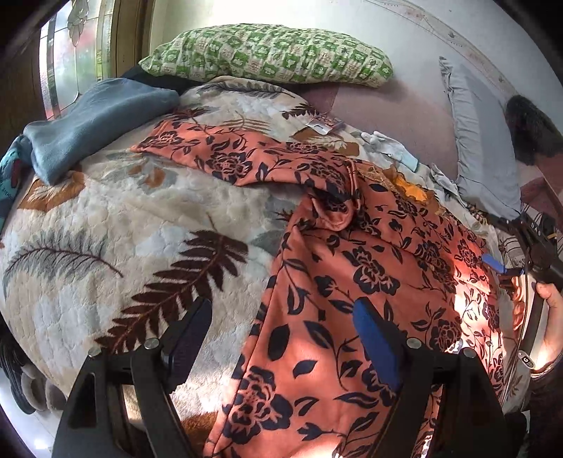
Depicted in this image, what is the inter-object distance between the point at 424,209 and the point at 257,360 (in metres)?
0.39

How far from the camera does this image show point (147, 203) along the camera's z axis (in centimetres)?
21.5

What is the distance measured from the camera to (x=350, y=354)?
0.17 meters

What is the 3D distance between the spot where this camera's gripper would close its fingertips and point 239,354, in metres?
0.08

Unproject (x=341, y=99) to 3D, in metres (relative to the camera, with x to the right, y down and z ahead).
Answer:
(0.169, -0.398, 0.488)

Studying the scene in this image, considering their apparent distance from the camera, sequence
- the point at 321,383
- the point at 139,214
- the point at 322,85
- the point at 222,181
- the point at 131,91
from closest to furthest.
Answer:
the point at 321,383, the point at 139,214, the point at 222,181, the point at 131,91, the point at 322,85

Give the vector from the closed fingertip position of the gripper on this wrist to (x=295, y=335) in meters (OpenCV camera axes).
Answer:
(0.013, 0.045, 0.043)

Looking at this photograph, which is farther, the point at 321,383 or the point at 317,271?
the point at 317,271

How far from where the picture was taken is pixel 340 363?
0.17 metres

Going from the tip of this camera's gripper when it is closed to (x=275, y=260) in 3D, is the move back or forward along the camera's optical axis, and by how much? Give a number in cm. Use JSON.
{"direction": "forward", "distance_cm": 8.0}

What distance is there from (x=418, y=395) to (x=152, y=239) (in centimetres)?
23.6

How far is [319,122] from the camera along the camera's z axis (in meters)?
0.46

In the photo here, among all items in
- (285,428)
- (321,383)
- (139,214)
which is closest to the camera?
(285,428)

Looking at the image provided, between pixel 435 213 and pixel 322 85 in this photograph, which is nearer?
pixel 435 213

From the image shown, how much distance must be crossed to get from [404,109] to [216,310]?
0.68 metres

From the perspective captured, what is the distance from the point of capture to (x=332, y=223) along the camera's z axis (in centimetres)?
25.8

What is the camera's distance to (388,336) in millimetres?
76

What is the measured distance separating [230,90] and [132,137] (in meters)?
0.29

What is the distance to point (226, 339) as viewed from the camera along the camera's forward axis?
0.544ft

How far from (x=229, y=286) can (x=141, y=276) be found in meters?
0.09

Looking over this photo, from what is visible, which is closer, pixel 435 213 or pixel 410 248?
pixel 410 248

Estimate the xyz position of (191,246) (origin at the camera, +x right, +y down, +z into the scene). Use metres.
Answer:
(-0.089, 0.003, 0.204)

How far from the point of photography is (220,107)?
1.309 ft

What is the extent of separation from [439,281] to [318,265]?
217 mm

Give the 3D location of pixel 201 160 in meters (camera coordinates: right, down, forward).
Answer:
(-0.111, -0.115, 0.273)

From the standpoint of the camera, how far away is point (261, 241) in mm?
237

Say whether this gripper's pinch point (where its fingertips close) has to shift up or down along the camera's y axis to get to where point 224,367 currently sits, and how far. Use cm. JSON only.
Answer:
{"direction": "down", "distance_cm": 6.7}
